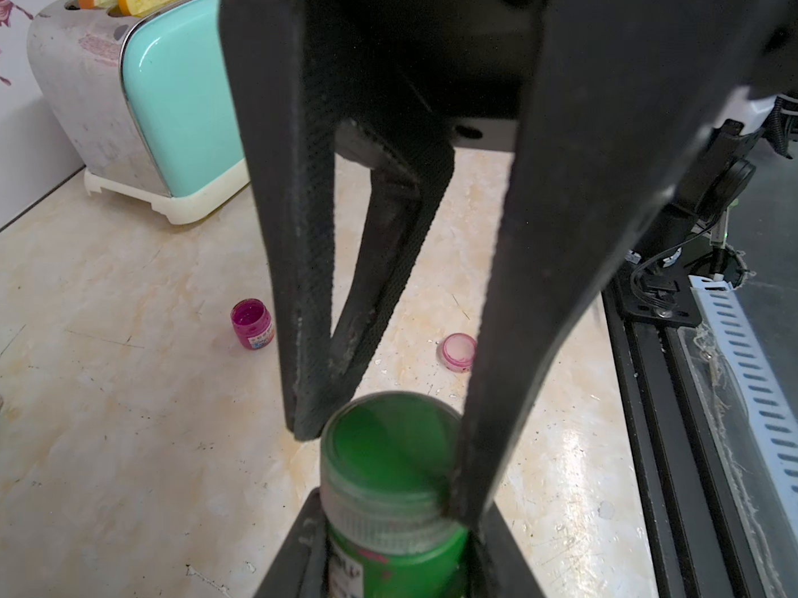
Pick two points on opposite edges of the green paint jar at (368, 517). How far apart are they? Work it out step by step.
Real span ≈ 2.3 cm
Edges: (326, 521), (444, 511)
Span in pixels = √((444 − 326)² + (521 − 511)²) = 118 px
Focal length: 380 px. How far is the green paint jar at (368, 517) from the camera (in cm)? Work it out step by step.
Distance = focal length × real span / span in pixels = 380 × 2.3 / 118 = 7.4 cm
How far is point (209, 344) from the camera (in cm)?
35.7
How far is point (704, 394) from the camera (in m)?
0.32
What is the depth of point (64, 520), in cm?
26.5
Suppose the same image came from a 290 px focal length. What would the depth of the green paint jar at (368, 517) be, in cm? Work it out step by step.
Distance = focal length × real span / span in pixels = 290 × 2.3 / 118 = 5.7 cm
